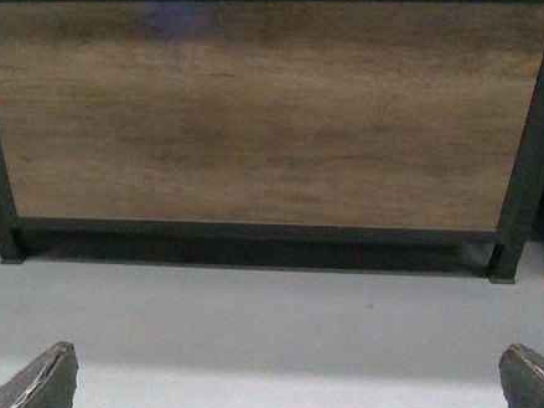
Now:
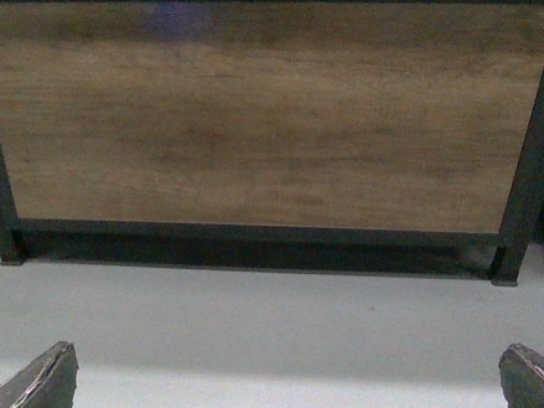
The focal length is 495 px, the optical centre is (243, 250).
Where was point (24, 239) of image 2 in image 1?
[23, 238]
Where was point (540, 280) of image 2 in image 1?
[538, 278]
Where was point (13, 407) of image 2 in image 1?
on the gripper
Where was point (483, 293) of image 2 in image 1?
[482, 291]
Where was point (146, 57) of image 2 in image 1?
[146, 56]
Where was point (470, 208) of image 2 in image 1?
[468, 207]
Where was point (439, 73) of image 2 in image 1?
[437, 72]
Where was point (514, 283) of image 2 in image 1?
[512, 281]
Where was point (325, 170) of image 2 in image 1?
[324, 169]
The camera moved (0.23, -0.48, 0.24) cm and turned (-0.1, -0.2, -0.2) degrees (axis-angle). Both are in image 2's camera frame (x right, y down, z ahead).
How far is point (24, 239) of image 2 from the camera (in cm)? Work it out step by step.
Match in image 1: (23, 238)
Lens distortion: small
With the camera's turn undone = (23, 238) rotated by (0.1, 0.2, 0.2) degrees = (25, 236)
Disparity in y = 236 − 239 = -3 px, too small to triangulate
Depth by eye ≈ 111.3 cm
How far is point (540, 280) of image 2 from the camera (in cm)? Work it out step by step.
Match in image 1: (538, 278)
Lens distortion: small
With the camera's turn undone = (538, 278) rotated by (0.1, 0.2, 0.2) degrees = (540, 278)
Disparity in y = 278 − 280 = -2 px, too small to triangulate
Depth by eye ≈ 100.6 cm
